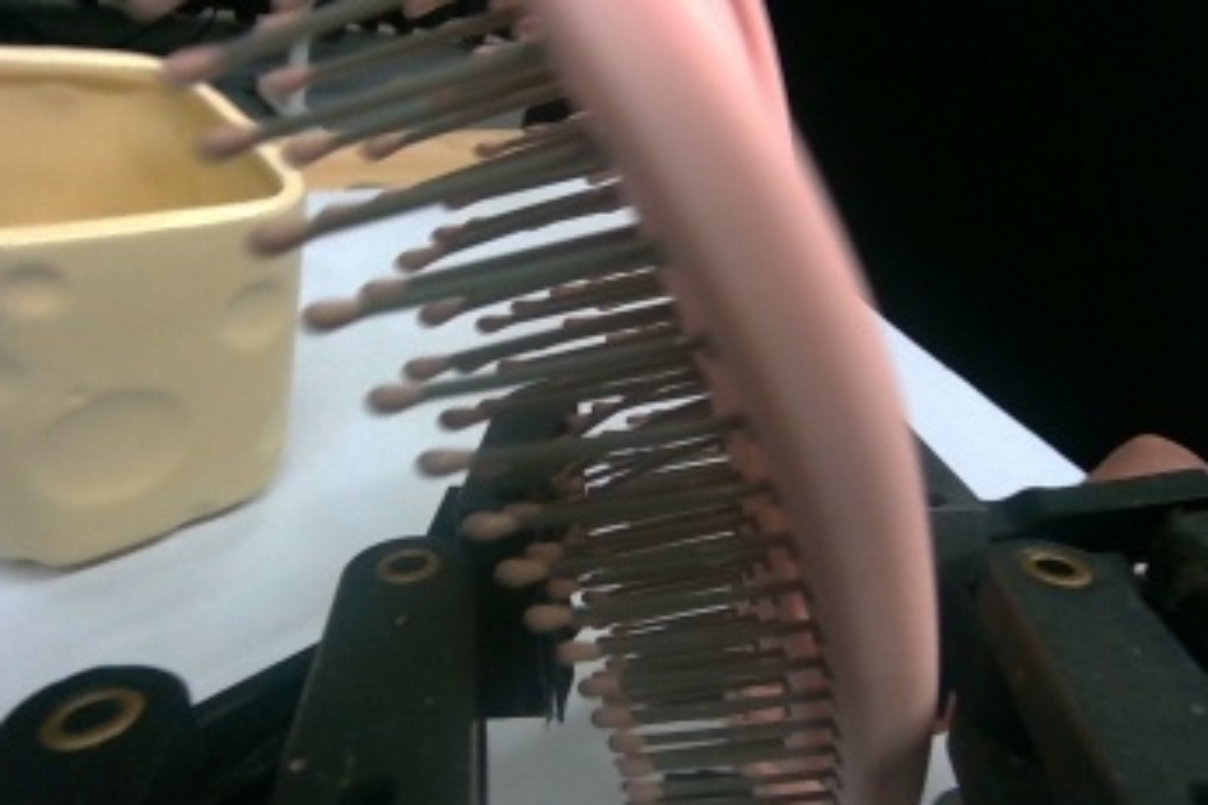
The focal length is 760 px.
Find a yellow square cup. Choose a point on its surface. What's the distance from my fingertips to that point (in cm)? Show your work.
Where the fingertips would meet: pixel (681, 471), depth ≈ 11.4 cm
Yellow square cup: pixel (89, 320), depth ≈ 16.0 cm
Ahead = object depth − fingertip depth = 16.0 − 11.4 = 4.6 cm
Right of the fingertips ≈ -12.1 cm
Down from the fingertips ≈ -2.9 cm
Straight-line distance = √(ahead² + right² + down²) = √(4.6² + (-12.1)² + (-2.9)²) = 13.3 cm
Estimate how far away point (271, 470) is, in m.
0.24
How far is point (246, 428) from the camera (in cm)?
21.5
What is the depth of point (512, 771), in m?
0.21
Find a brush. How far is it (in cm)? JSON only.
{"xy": [726, 554], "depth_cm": 7.6}
